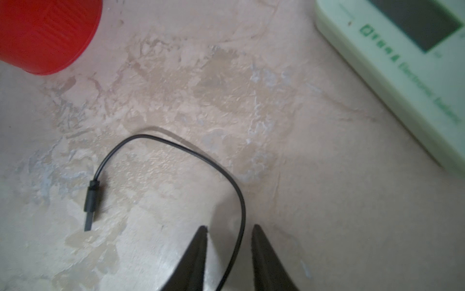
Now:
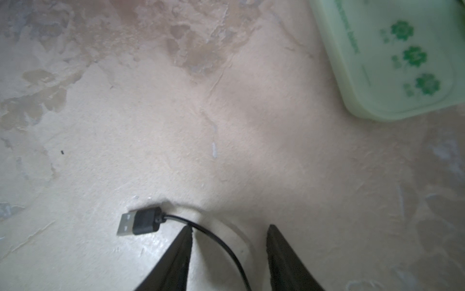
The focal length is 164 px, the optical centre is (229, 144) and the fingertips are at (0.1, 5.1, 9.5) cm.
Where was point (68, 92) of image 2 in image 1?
[117, 247]
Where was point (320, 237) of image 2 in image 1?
out of view
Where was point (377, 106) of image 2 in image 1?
out of view
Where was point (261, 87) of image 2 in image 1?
[331, 175]
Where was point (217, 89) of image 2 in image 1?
[281, 193]
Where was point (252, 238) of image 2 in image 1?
out of view
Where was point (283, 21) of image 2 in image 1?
[324, 90]
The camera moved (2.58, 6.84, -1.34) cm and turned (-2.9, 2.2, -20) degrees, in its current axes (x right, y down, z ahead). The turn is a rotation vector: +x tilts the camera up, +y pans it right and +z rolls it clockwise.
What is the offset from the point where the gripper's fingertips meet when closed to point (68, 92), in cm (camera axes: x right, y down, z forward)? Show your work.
Match in image 1: (117, 247)
Lens distortion: small, but non-square pixels can throw off triangulation
Depth by eye ≈ 12.8 cm
Right of the camera ≈ -12.7 cm
Down from the camera ≈ -3.8 cm
Offset = (right, down, depth) - fingertips = (-12.7, -3.8, 12.8) - (0.1, 5.1, 9.5) = (-12.8, -8.9, 3.3) cm
Between the fingers? no
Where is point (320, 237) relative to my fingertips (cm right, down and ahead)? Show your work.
Match in image 1: out of view, so can't triangulate
Depth by eye ≈ 9.9 cm
Right of the camera ≈ 5.5 cm
Down from the camera ≈ 5.3 cm
Offset = (right, down, depth) - fingertips = (5.5, 5.3, 9.9) - (0.1, 5.1, 9.5) = (5.4, 0.2, 0.4) cm
Between the fingers? no
